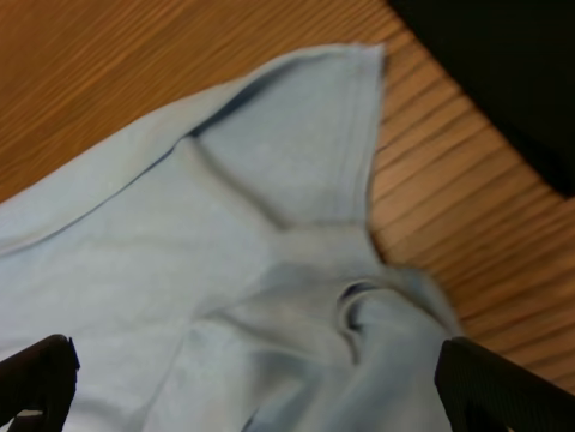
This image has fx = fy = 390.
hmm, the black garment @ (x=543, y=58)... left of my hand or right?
right
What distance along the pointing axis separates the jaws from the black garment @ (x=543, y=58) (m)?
approx. 0.101 m
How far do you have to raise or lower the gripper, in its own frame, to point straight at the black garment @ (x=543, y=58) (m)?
0.064 m up
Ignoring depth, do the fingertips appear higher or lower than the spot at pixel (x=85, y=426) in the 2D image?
higher
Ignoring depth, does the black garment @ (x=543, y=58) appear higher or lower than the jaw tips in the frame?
higher
